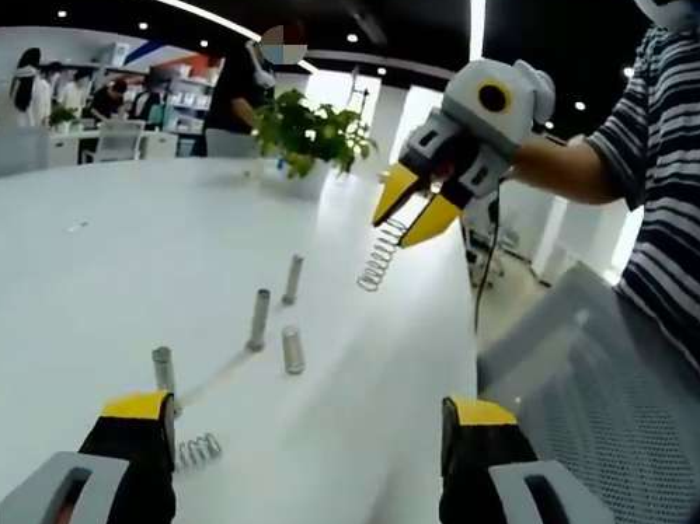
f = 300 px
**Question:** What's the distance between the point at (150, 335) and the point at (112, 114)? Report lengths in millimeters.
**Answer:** 4260 millimeters

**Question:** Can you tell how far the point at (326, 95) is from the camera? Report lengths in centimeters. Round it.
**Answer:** 497 centimeters

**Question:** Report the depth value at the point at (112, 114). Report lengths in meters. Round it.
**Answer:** 2.60 meters

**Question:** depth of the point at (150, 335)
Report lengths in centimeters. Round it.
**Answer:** 21 centimeters

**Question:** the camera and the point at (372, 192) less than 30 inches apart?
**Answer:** no

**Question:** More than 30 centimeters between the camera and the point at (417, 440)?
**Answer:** no

